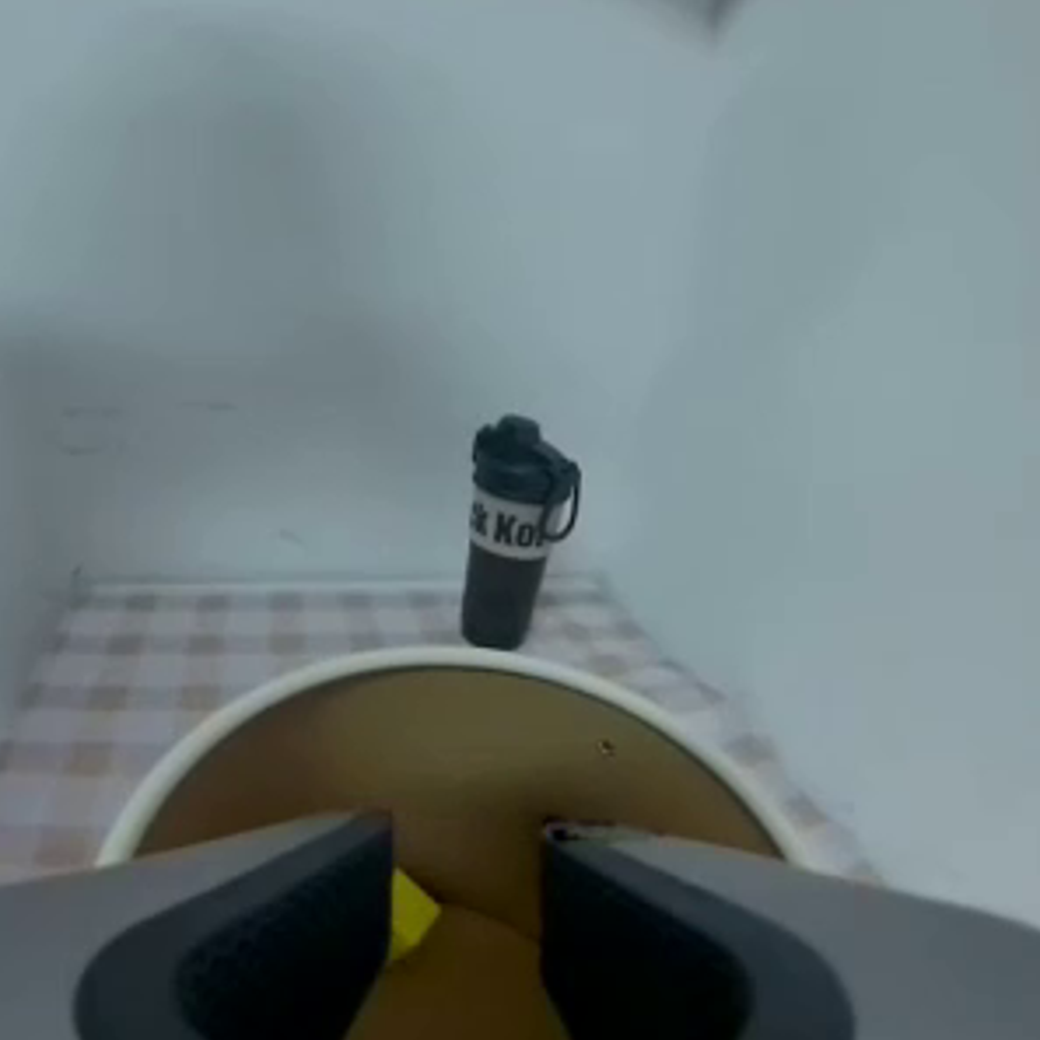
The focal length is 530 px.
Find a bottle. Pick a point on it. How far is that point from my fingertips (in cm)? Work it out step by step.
Where the fingertips would meet: at (430, 801), depth ≈ 10.7 cm
Bottle: at (520, 527), depth ≈ 45.4 cm
Forward = object depth − fingertip depth = 45.4 − 10.7 = 34.7 cm
Right of the fingertips ≈ 5.6 cm
Down from the fingertips ≈ -7.6 cm
Total distance = √(forward² + right² + down²) = √(34.7² + 5.6² + (-7.6)²) = 36.0 cm
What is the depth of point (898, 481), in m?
0.326
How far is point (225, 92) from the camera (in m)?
0.370
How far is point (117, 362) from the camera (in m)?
0.445
